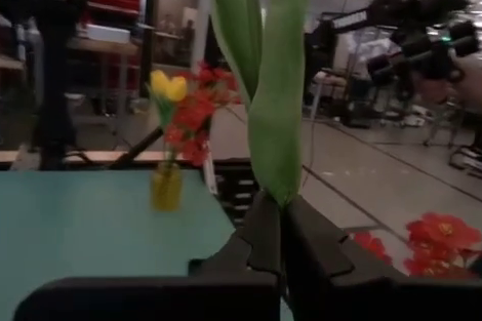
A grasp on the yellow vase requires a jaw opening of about 0.069 metres.
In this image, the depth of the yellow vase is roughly 0.757 metres.
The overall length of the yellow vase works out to 0.116 metres.
